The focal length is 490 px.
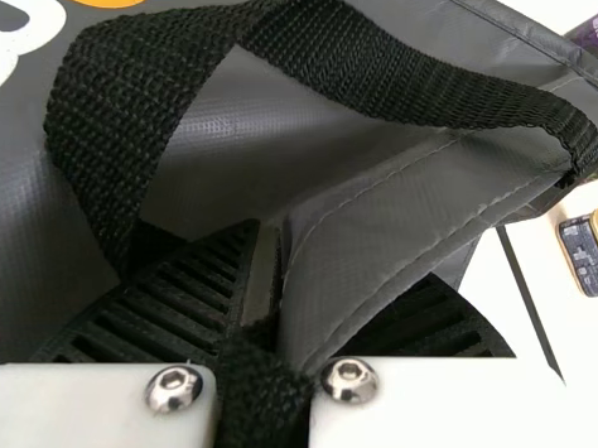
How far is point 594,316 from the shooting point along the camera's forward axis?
568mm

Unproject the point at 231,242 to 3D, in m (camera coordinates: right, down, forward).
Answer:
(-0.016, 0.004, 0.117)

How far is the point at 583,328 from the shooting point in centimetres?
54.7

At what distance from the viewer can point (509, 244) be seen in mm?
528

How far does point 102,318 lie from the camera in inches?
3.65

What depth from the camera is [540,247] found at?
557 millimetres

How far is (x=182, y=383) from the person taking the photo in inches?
2.89

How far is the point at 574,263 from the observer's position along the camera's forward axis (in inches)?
23.38

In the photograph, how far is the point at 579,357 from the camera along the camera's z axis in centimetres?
52.7

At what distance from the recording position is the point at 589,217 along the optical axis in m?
0.610
